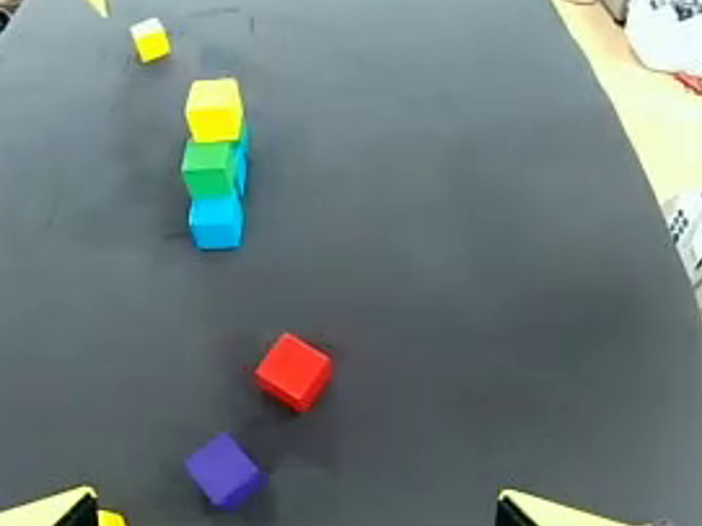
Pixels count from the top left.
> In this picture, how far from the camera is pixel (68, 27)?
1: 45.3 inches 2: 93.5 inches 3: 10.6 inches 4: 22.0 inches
4
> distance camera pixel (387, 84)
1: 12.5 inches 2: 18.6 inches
2
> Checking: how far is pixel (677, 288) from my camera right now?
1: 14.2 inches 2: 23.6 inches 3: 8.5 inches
1
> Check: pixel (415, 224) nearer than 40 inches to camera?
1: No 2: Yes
2
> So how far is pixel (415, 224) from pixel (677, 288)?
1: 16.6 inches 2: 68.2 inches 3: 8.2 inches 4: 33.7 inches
3
